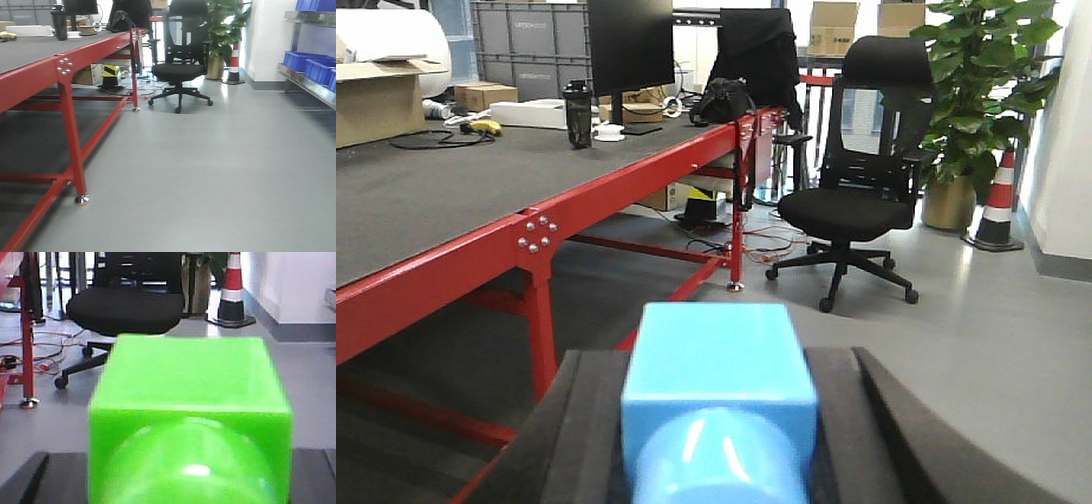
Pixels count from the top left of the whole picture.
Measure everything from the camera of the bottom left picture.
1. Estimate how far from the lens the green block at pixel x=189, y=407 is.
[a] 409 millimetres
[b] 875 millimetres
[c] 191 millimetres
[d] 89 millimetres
d
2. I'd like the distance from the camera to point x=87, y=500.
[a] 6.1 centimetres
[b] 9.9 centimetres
b
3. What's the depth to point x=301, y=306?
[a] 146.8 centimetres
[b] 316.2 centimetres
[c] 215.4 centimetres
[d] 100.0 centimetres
b
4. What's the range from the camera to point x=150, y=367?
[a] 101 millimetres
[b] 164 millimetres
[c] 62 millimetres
a
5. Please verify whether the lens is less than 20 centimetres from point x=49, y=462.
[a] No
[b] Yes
b
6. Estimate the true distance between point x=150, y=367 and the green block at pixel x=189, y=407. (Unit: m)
0.015 metres
